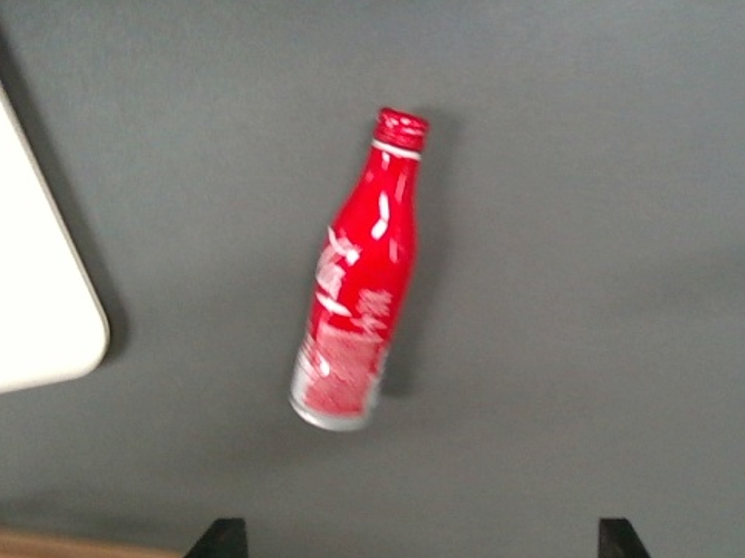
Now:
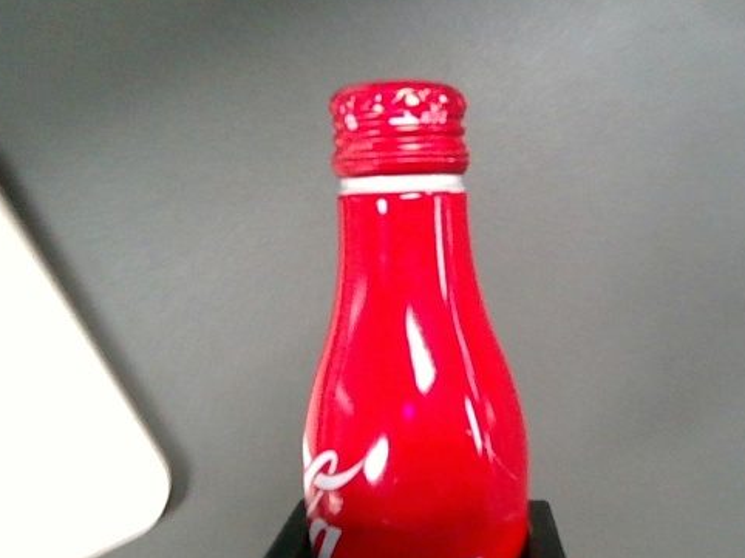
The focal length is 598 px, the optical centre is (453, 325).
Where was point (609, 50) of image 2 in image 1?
[649, 10]
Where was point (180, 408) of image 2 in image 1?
[128, 272]
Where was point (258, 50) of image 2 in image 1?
out of view
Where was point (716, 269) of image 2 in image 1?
[688, 267]
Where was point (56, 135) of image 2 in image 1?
out of view
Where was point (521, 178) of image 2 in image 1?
[520, 126]
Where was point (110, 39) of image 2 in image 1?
out of view
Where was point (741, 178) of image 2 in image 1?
[741, 183]
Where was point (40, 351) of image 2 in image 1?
out of view
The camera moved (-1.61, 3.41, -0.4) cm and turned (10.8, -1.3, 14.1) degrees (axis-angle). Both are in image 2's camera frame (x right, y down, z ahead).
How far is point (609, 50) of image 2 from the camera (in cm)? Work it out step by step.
Same point in image 1: (649, 10)
Lens distortion: small
Without the rotation = (649, 10) rotated by (-10.8, 1.3, -14.1) degrees = (584, 104)
Parallax in y = 104 − 50 = 54 px
Pixels from centre = 104 − 325 = -221 px
Depth = (focal length × move down − pixels from centre × move ahead) / parallax = (598 × 3.41 − (-221) × (-0.4)) / 54 = (2039.18 − 88.4) / 54 = 1950.78 / 54 = 36.1 cm
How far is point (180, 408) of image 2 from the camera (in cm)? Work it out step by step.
Same point in image 1: (128, 272)
Lens distortion: small
Without the rotation = (128, 272) rotated by (-10.8, 1.3, -14.1) degrees = (152, 463)
Parallax in y = 463 − 408 = 55 px
Pixels from centre = 463 − 325 = 138 px
Depth = (focal length × move down − pixels from centre × move ahead) / parallax = (598 × 3.41 − 138 × (-0.4)) / 55 = (2039.18 − (-55.2)) / 55 = 2094.38 / 55 = 38.1 cm
